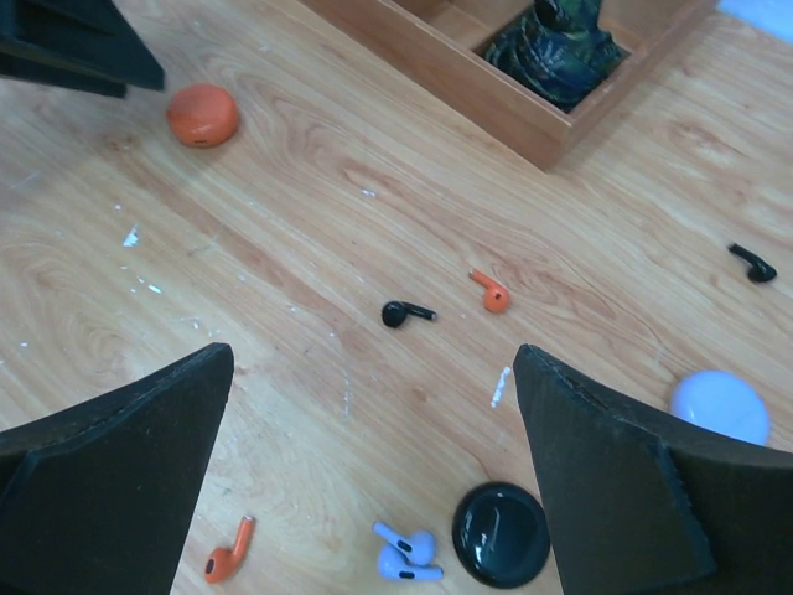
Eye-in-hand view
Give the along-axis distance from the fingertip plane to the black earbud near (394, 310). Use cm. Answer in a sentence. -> The remaining forward travel before the fingers are even with the black earbud near (394, 310) is 10 cm.
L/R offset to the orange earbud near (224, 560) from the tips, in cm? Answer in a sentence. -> Lining my fingers up with the orange earbud near (224, 560) takes a sideways move of 8 cm to the left.
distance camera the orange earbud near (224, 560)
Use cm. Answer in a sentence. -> The orange earbud near (224, 560) appears at a camera distance of 23 cm.
